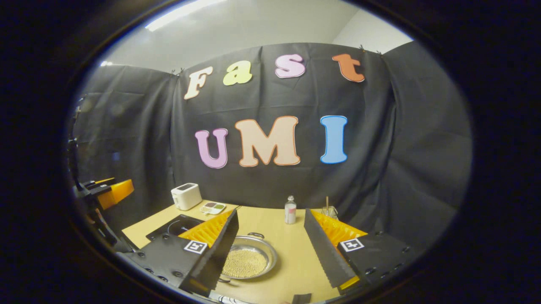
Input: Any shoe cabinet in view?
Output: nope
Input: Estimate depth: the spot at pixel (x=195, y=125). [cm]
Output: 91.8
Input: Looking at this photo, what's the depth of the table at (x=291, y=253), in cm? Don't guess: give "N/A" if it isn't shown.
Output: 43.3
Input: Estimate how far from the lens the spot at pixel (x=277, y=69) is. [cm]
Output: 70.5
